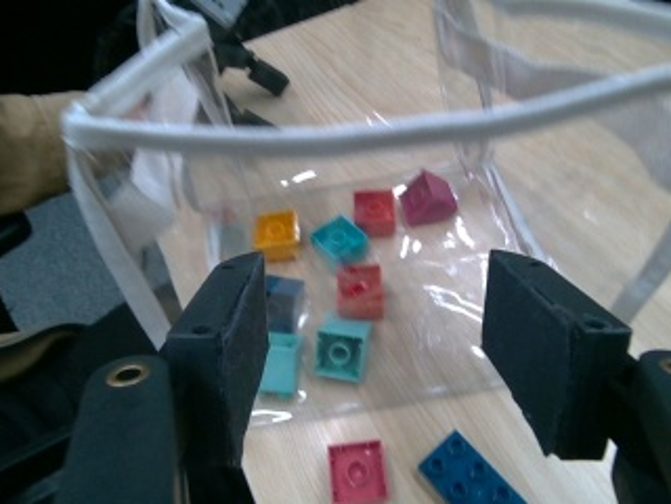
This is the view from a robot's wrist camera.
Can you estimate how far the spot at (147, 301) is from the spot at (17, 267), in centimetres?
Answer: Around 130.3 centimeters
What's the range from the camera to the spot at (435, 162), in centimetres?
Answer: Around 40.9 centimeters
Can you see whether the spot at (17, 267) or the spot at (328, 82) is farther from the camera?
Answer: The spot at (17, 267)
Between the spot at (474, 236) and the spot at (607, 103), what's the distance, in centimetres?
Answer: Around 22.3 centimeters
